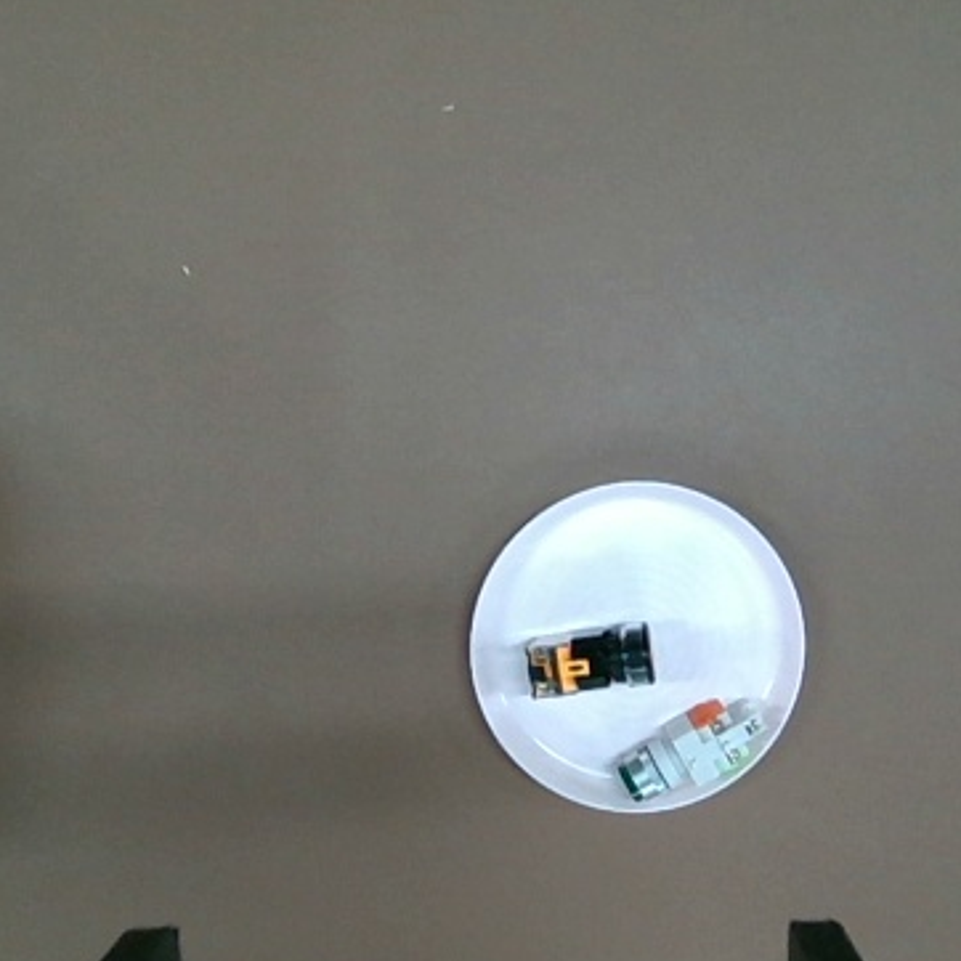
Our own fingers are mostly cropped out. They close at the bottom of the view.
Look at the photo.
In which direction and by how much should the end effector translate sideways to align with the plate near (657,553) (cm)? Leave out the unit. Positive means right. +7.3
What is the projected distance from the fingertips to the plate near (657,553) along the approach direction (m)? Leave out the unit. 0.415
